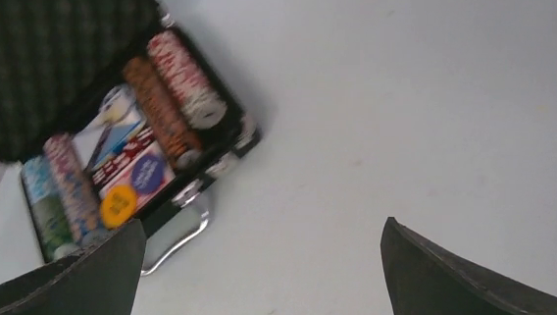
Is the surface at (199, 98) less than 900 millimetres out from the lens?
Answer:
yes
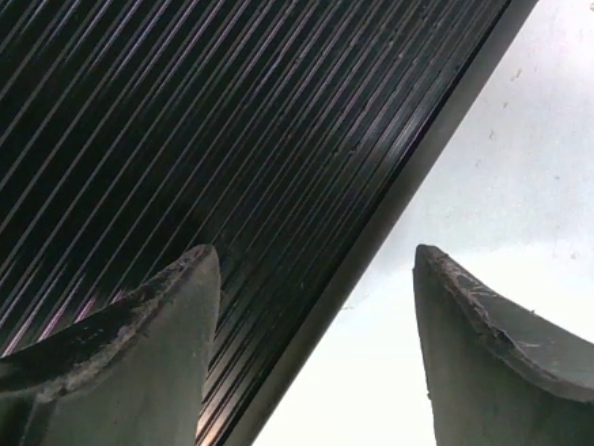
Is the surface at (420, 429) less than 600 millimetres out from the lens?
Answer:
yes
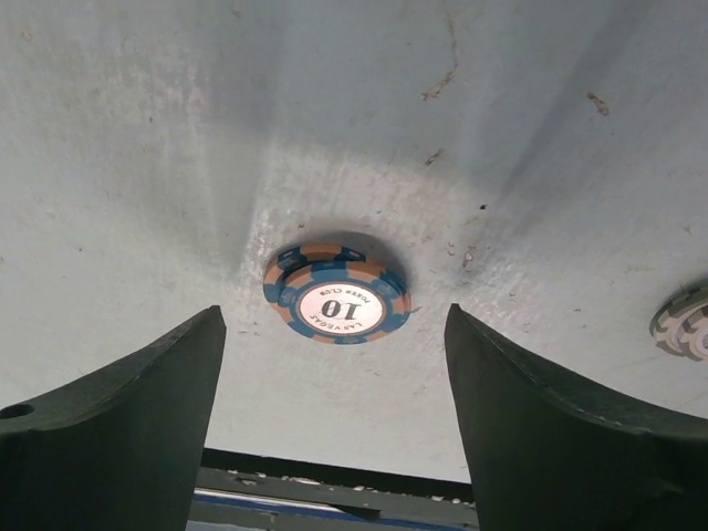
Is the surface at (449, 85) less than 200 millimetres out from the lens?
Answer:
yes
